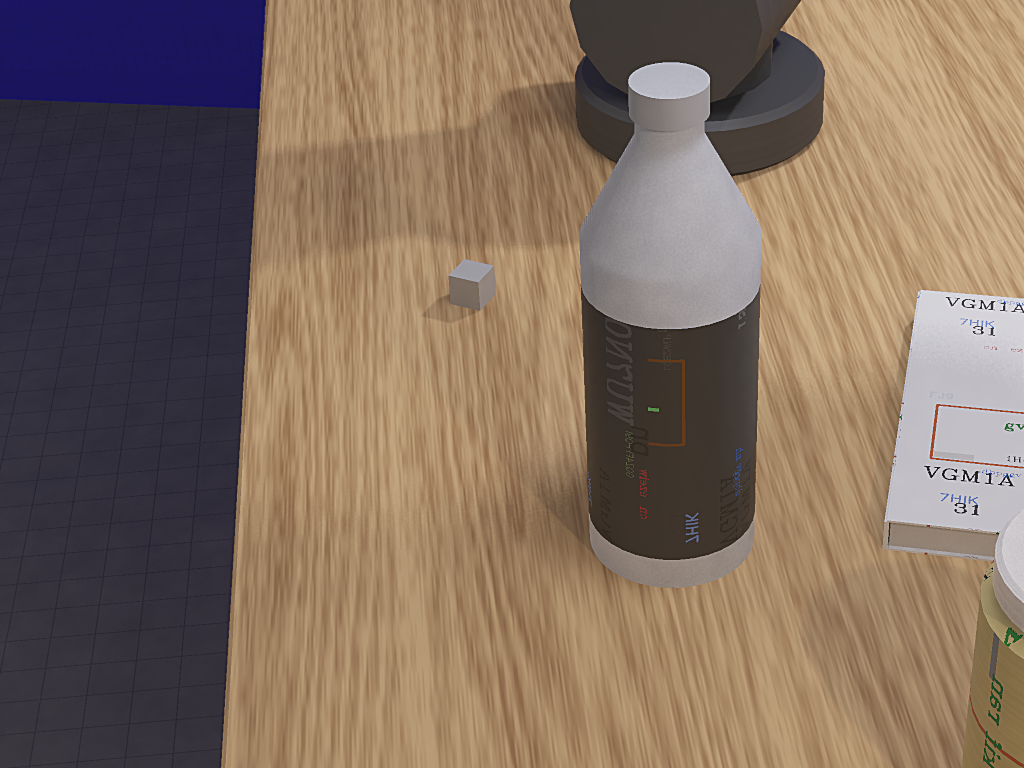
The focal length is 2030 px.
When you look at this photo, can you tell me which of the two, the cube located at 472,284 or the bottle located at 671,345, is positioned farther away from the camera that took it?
Looks like the cube.

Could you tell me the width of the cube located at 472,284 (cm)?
About 2.4 centimeters.

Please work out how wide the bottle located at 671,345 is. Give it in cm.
Probably around 6.9 centimeters.

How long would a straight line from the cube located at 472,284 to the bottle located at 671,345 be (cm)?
Around 25.8 centimeters.

